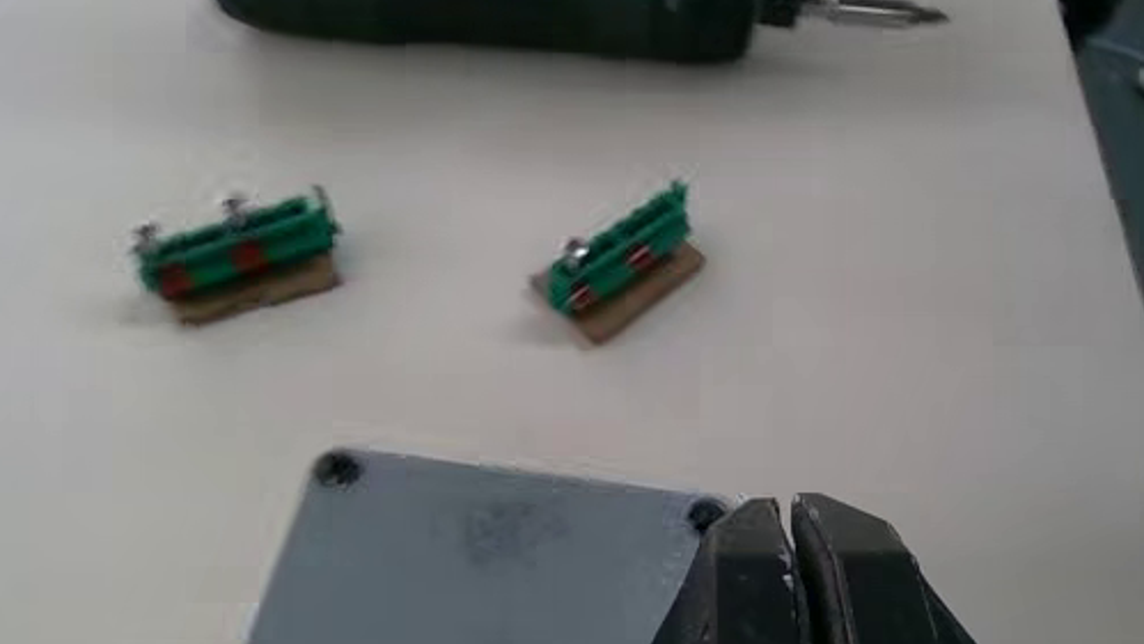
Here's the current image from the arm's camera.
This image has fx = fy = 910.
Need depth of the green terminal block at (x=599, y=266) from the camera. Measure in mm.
220 millimetres
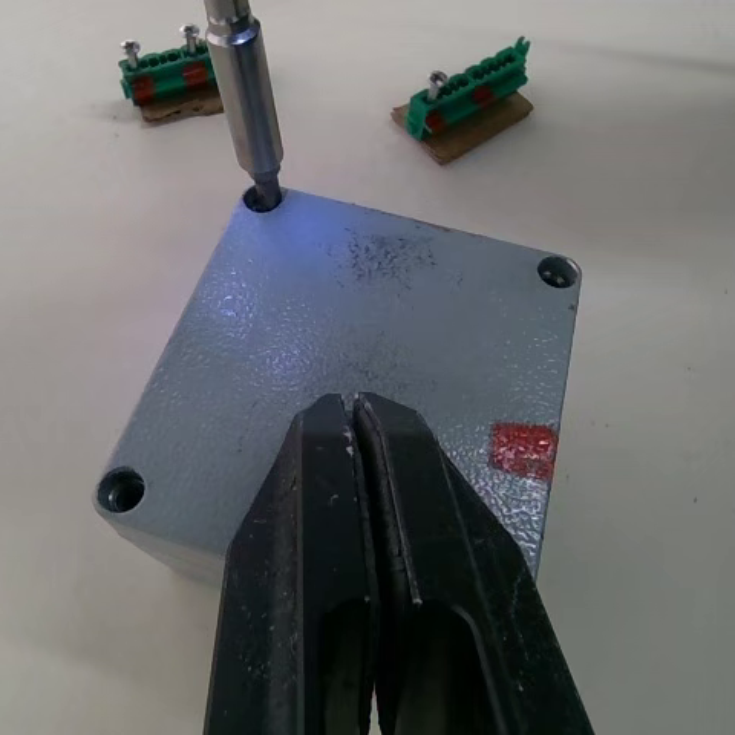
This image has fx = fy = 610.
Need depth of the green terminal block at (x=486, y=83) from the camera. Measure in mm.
192 millimetres
